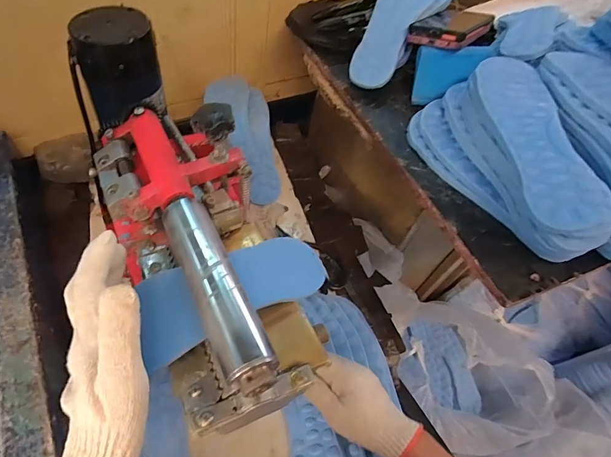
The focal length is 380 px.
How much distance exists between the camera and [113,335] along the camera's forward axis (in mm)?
210

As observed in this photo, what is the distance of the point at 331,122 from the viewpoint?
0.80 m

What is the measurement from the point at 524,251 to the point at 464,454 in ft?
1.58

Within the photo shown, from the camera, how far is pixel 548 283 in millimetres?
433

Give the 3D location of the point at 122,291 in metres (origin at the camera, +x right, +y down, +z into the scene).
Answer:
(-0.110, 0.038, 0.213)

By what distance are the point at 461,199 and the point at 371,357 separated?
0.736ft

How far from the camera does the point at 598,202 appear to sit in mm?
389

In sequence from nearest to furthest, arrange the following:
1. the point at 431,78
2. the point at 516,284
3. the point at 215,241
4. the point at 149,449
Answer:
the point at 215,241 < the point at 149,449 < the point at 516,284 < the point at 431,78

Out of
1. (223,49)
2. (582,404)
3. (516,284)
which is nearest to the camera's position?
(516,284)

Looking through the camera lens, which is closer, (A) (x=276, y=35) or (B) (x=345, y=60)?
(B) (x=345, y=60)

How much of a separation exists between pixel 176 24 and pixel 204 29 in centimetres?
4.5

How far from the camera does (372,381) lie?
16.49 inches

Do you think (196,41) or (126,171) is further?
(196,41)

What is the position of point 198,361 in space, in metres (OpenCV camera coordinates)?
(-0.086, 0.106, 0.286)

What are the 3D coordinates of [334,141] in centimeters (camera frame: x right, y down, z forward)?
(5.5, -17.8, 81.1)

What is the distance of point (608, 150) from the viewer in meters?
0.44

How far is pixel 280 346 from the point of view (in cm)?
31.0

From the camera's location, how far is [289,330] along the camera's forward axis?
1.049 ft

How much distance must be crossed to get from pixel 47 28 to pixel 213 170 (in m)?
0.36

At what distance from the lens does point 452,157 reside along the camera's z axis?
496 mm

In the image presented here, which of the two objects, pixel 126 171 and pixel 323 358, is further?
pixel 126 171

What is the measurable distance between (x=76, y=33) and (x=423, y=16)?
0.47 metres

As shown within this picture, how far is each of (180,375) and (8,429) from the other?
193 millimetres
